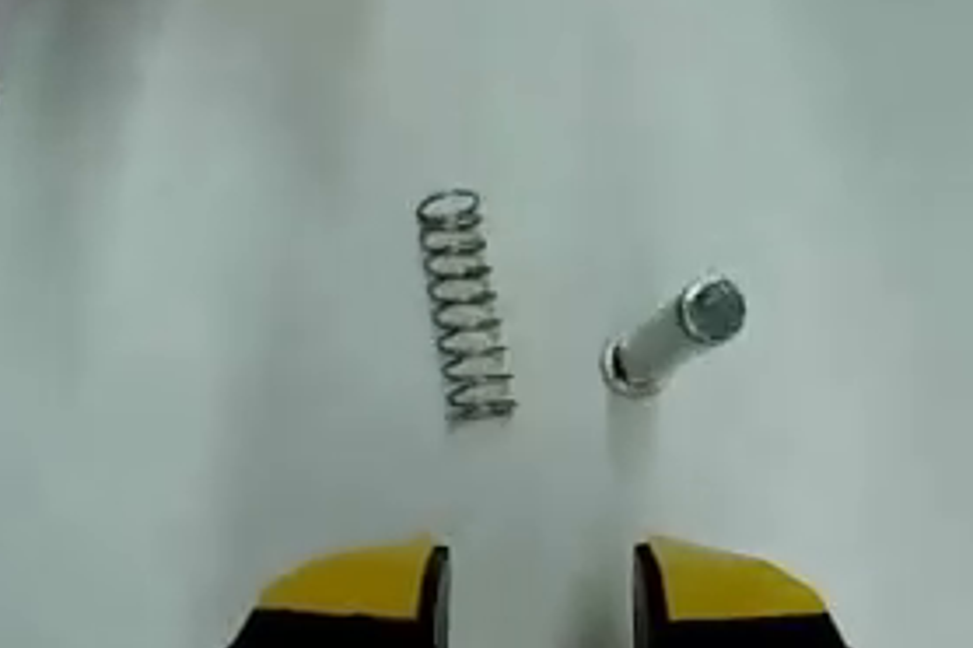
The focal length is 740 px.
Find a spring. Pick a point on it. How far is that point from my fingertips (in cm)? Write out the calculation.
Where the fingertips would meet: pixel (536, 566), depth ≈ 12.5 cm
Spring: pixel (453, 222), depth ≈ 17.7 cm
Forward = object depth - fingertip depth = 17.7 - 12.5 = 5.2 cm
Right of the fingertips ≈ -1.9 cm
Down from the fingertips ≈ -6.3 cm
Straight-line distance = sqrt(forward^2 + right^2 + down^2) = sqrt(5.2^2 + (-1.9)^2 + (-6.3)^2) = 8.4 cm
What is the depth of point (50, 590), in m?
0.14
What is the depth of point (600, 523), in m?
0.16
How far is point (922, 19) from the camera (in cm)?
22.0
